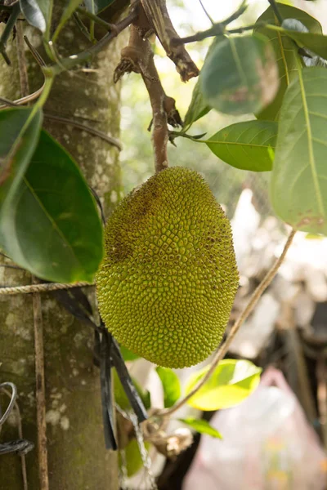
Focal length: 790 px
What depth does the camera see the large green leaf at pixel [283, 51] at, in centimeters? 108.9 cm
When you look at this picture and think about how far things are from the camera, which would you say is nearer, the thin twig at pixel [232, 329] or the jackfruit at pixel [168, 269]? the jackfruit
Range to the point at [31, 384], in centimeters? 116.1 cm
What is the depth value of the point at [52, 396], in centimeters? 116.9 cm
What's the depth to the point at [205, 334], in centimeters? 112.0 cm
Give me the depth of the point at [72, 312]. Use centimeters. 116.7 cm
